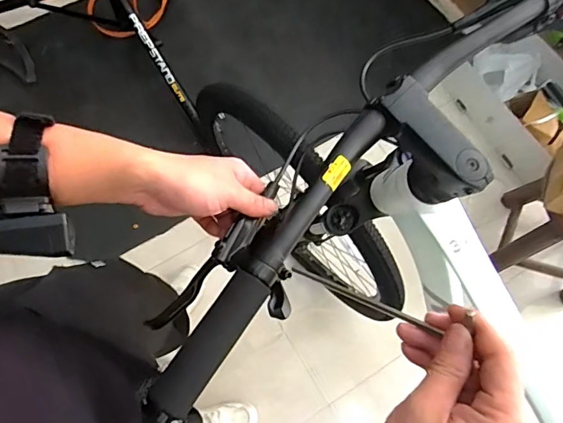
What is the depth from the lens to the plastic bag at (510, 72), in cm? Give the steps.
Opposite edges: (472, 64), (541, 64)
True size parallel to the image plane: about 22.3 cm
Apparent size = 541 - 472 = 69 px
Focal length: about 460 px
Distance from the camera = focal length * true size / apparent size = 460 * 22.3 / 69 = 148.7 cm
